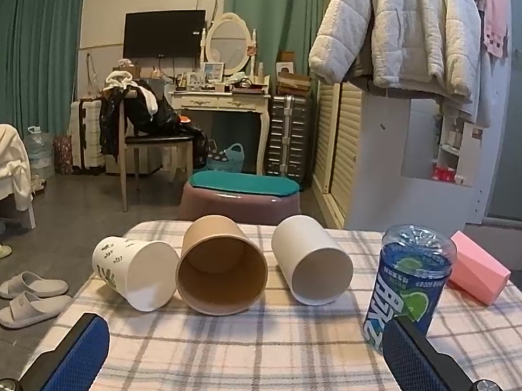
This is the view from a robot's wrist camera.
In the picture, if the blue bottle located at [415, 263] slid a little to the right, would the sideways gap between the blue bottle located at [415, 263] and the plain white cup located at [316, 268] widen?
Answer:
yes
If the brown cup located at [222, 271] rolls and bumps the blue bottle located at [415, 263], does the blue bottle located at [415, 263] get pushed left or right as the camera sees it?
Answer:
right
